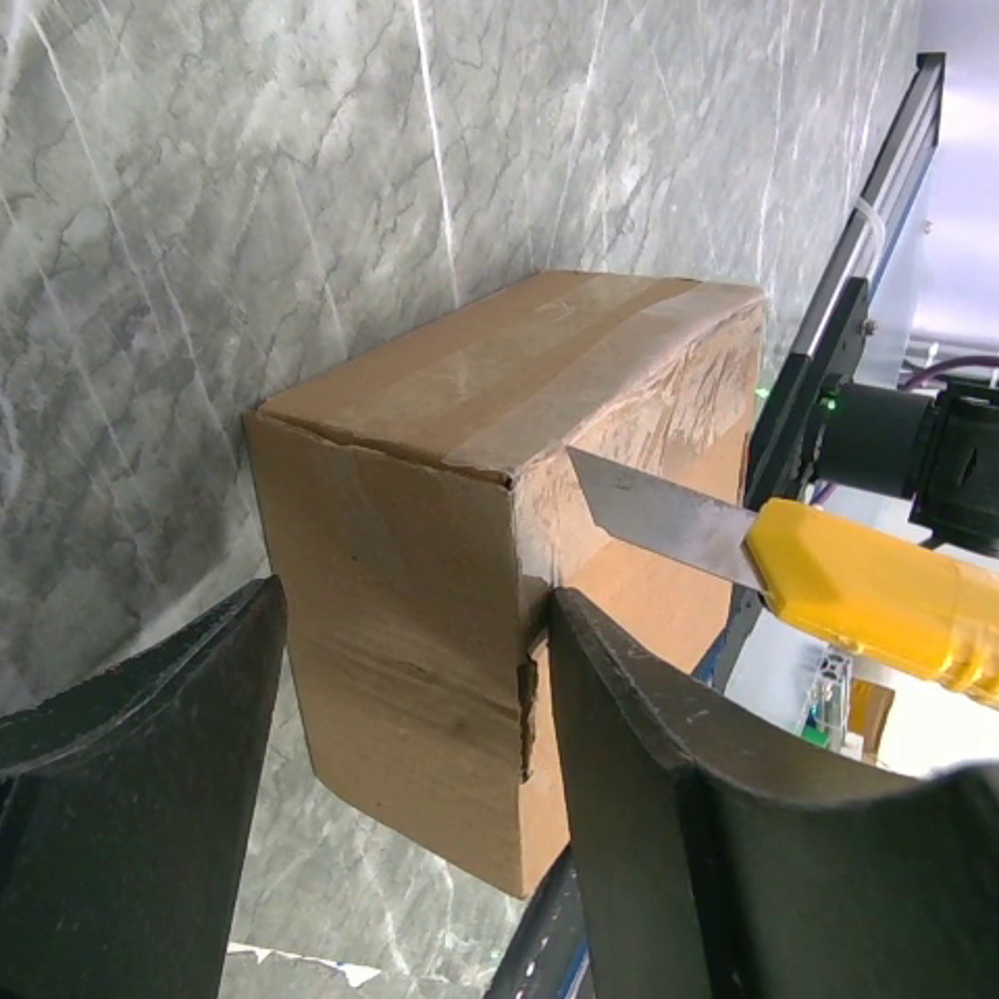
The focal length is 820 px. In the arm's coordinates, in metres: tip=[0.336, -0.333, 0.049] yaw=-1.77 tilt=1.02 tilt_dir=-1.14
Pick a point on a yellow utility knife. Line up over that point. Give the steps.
Yellow utility knife: at (958, 625)
Where the gripper would land: (412, 601)
Offset right in the picture ≈ 0.016 m
Offset up in the picture ≈ 0.016 m (measured parallel to the ground, though from here the point appears below the landing spot)
Picture right, in the arm's axes = (cos(yaw), sin(yaw)) = (cos(-1.77), sin(-1.77)) = (-0.198, -0.980)
Picture up, in the arm's axes = (-sin(yaw), cos(yaw)) = (0.980, -0.198)
Move = offset right × picture right + offset up × picture up = 0.016 × (-0.198, -0.980) + 0.016 × (0.980, -0.198) = (0.013, -0.019) m
Target = tip + move = (0.336, -0.333) + (0.013, -0.019) = (0.349, -0.352) m
Distance to move = √(0.013² + (-0.019)²) = 0.023 m
Lined up before moving (within 0.02 m)? 0.023 ≥ 0.02, so no
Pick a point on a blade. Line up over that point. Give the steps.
Blade: at (658, 515)
Where the gripper would land: (412, 601)
Offset right in the picture ≈ 0.010 m
Offset up in the picture ≈ 0.023 m
Picture right, in the arm's axes = (cos(yaw), sin(yaw)) = (cos(-1.77), sin(-1.77)) = (-0.198, -0.980)
Picture up, in the arm's axes = (-sin(yaw), cos(yaw)) = (0.980, -0.198)
Move = offset right × picture right + offset up × picture up = 0.010 × (-0.198, -0.980) + 0.023 × (0.980, -0.198) = (0.021, -0.014) m
Target = tip + move = (0.336, -0.333) + (0.021, -0.014) = (0.357, -0.347) m
Distance to move = √(0.021² + (-0.014)²) = 0.025 m
Lined up before moving (within 0.02 m)? 0.025 ≥ 0.02, so no
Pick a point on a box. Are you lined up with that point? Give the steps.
Box: at (427, 519)
Where the gripper would land: (412, 601)
Offset right in the picture ≈ -0.005 m
Offset up in the picture ≈ 0.019 m
Picture right, in the arm's axes = (cos(yaw), sin(yaw)) = (cos(-1.77), sin(-1.77)) = (-0.198, -0.980)
Picture up, in the arm's axes = (-sin(yaw), cos(yaw)) = (0.980, -0.198)
Move = offset right × picture right + offset up × picture up = -0.005 × (-0.198, -0.980) + 0.019 × (0.980, -0.198) = (0.020, 0.001) m
Target = tip + move = (0.336, -0.333) + (0.020, 0.001) = (0.356, -0.332) m
Distance to move = √(0.020² + 0.001²) = 0.02002 m
Lined up (within 0.02 m)? 0.02002 ≥ 0.02, so no
